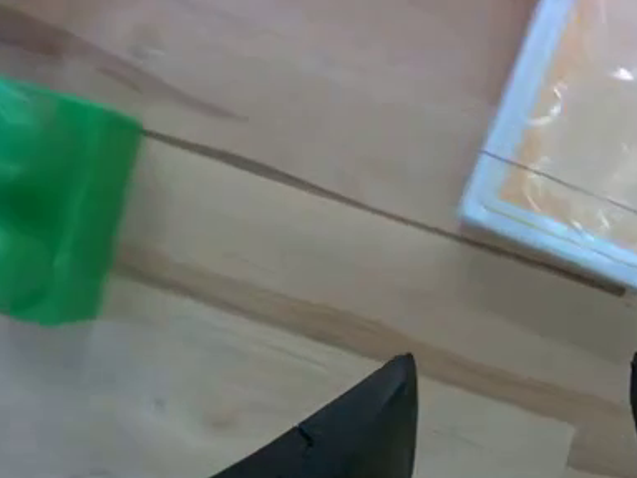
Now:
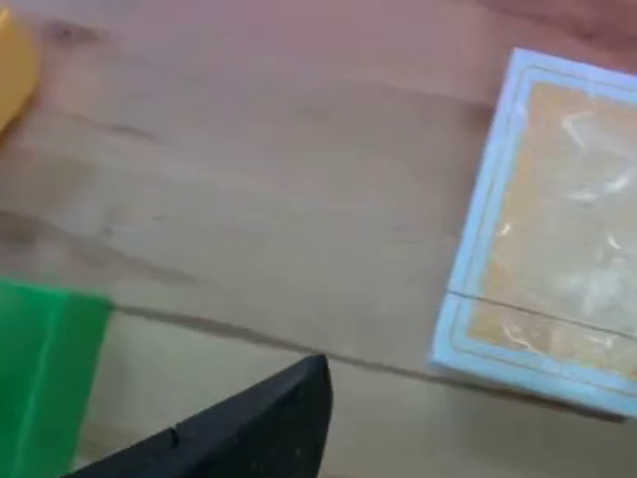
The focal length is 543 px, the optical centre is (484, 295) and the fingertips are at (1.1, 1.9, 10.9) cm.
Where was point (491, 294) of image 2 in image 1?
[525, 160]
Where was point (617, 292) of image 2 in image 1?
out of view
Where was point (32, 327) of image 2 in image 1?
[73, 141]
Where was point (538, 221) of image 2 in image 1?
[576, 96]
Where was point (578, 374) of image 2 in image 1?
[593, 244]
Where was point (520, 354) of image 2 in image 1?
[542, 219]
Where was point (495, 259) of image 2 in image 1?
[531, 128]
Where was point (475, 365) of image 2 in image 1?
[501, 224]
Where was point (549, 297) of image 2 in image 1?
[577, 170]
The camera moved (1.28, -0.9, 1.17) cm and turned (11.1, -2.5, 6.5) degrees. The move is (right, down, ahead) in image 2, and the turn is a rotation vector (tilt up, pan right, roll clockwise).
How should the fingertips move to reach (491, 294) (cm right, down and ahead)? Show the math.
Match in image 1: (525, 160)
Lens distortion: small
With the camera's turn undone = (525, 160) rotated by (-11.1, 2.5, -6.5) degrees = (538, 262)
Disparity in x = 538 - 491 = 47 px
Pixels from centre = 538 - 484 = 54 px
Depth = (focal length * move right - pixels from centre * move ahead) / disparity = (543 * 1.28 - 54 * 1.17) / 47 = (695.04 - 63.18) / 47 = 631.86 / 47 = 13.4 cm
Right of the camera = (x - centre x) * depth / focal length = (491 - 484) * 13.4 / 543 = 0.2 cm
Down from the camera = (y - centre y) * depth / focal length = (294 - 295) * 13.4 / 543 = 0.0 cm
From the fingertips = (right, down, depth) - fingertips = (0.2, 0.0, 13.4) - (1.1, 1.9, 10.9) = (-0.9, -1.9, 2.5) cm
Between the fingers? no
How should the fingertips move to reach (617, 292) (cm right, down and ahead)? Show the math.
Match in image 1: out of view, so can't triangulate
Depth ~ 14.0 cm
Right of the camera = (x - centre x) * depth / focal length = (617 - 484) * 14.0 / 543 = 3.4 cm
Down from the camera = (y - centre y) * depth / focal length = (292 - 295) * 14.0 / 543 = -0.1 cm
From the fingertips = (right, down, depth) - fingertips = (3.4, -0.1, 14.0) - (1.1, 1.9, 10.9) = (2.3, -2.0, 3.1) cm
Between the fingers? no
